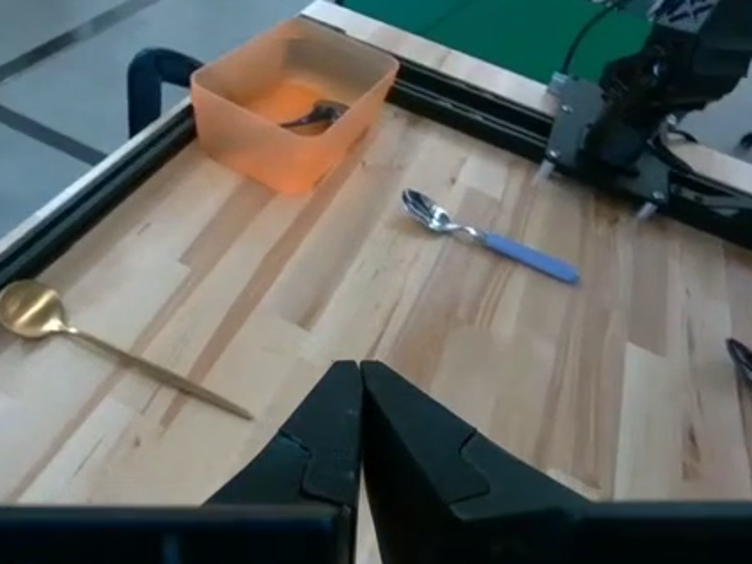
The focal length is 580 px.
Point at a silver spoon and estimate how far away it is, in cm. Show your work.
Pixel: (430, 213)
Edge pixels: (403, 200), (576, 283)
Size in pixels = √((576 - 403)² + (283 - 200)²) = 192 px
Physical size ≈ 16.3 cm
Distance = focal length · physical size / size in pixels = 580 · 16.3 / 192 = 49.2 cm
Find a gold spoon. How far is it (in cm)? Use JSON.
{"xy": [31, 309], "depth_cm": 36.4}
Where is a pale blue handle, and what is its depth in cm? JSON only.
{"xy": [559, 268], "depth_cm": 49.3}
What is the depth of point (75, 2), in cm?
247.4
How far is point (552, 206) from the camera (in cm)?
56.0
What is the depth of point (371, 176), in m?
0.542
